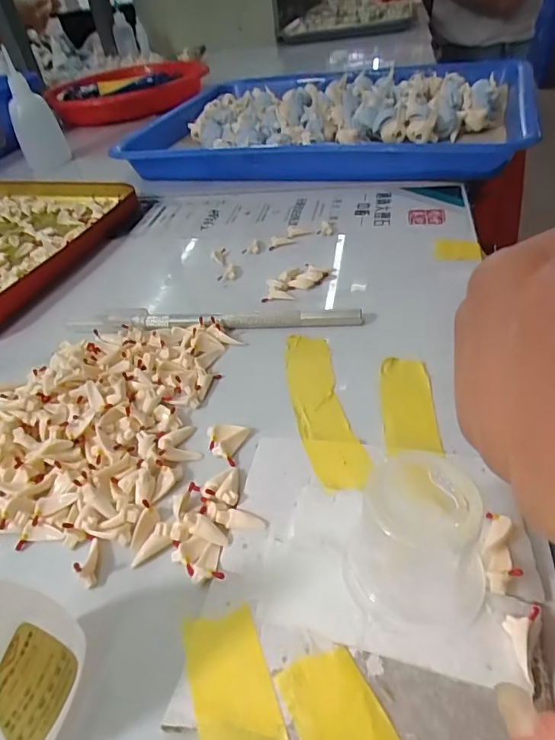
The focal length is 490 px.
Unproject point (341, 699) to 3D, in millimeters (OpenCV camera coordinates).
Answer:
(15, 80, 118)

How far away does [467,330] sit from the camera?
95 mm

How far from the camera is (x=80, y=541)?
0.16 meters

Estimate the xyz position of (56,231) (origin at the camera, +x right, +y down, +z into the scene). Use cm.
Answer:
(-16.6, -10.4, 36.5)

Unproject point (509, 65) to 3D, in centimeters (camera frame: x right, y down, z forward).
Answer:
(22.4, -29.4, 47.0)

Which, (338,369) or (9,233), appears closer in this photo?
(338,369)

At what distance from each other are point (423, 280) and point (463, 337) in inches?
7.08

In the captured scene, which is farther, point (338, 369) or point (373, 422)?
point (338, 369)

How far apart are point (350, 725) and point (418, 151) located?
316mm

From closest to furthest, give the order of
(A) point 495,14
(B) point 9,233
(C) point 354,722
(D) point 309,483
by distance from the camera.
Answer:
1. (C) point 354,722
2. (D) point 309,483
3. (B) point 9,233
4. (A) point 495,14

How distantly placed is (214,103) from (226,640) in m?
0.50

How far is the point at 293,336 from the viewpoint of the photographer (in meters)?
0.23

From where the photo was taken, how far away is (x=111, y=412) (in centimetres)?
19.7

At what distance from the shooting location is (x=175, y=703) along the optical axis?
122mm

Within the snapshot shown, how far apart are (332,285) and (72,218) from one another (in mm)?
229

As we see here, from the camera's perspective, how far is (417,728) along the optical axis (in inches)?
4.45

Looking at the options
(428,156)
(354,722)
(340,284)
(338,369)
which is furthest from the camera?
(428,156)

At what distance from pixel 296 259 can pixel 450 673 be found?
0.23 m

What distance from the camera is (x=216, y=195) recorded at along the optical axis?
15.15 inches

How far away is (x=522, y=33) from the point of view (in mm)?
1105

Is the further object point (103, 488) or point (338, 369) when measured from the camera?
point (338, 369)

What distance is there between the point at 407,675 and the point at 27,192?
449 mm

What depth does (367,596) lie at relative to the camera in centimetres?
13.3
